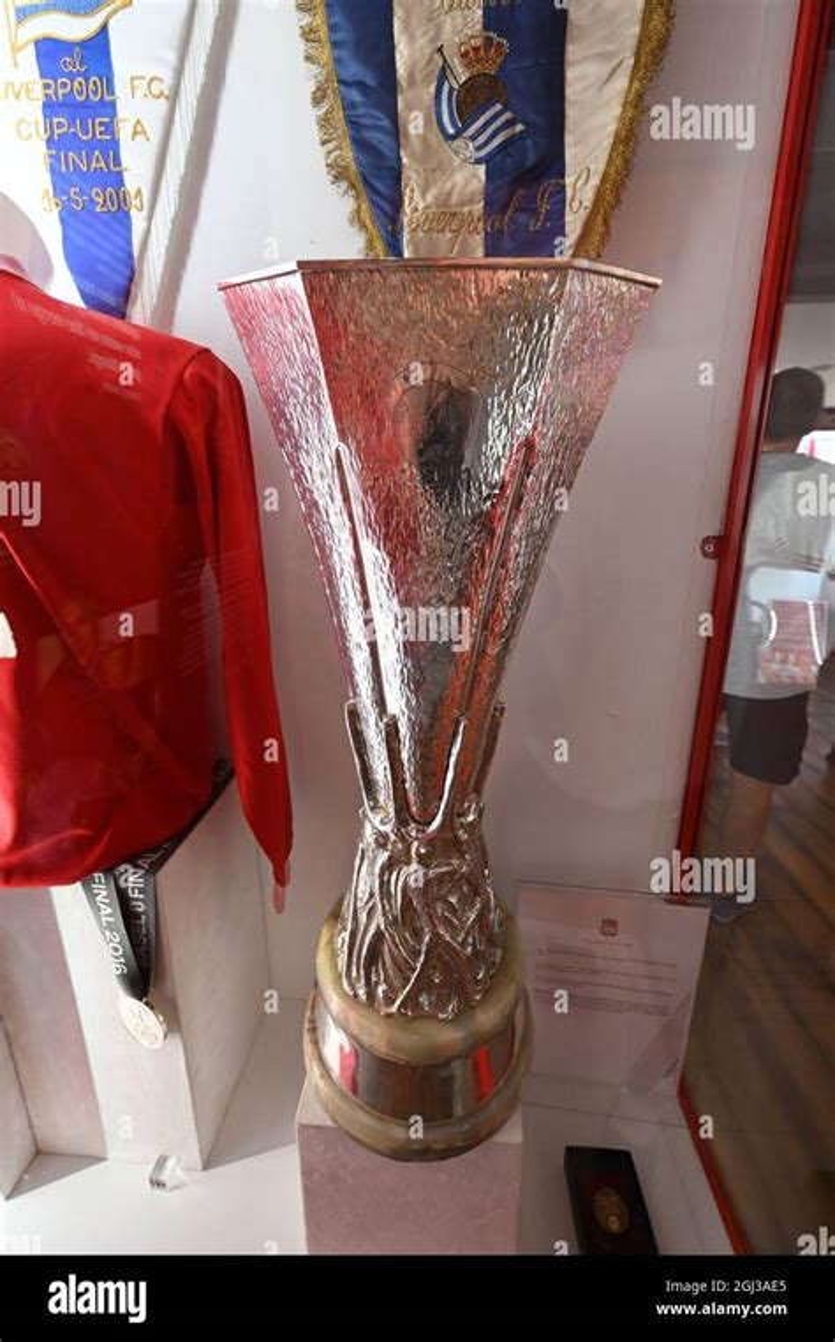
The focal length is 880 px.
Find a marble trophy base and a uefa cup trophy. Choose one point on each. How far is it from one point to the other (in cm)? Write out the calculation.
Marble trophy base: at (418, 1062), depth ≈ 70.3 cm
Uefa cup trophy: at (427, 633), depth ≈ 64.9 cm
Difference across the image ≈ 34.2 cm
Depth difference = 70.3 - 64.9 = 5.4 cm
Total distance = √(difference across the image² + depth difference²) = √(34.2² + 5.4²) = 34.6 cm
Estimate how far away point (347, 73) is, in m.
0.763
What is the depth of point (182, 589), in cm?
82.4
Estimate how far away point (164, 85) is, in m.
0.784
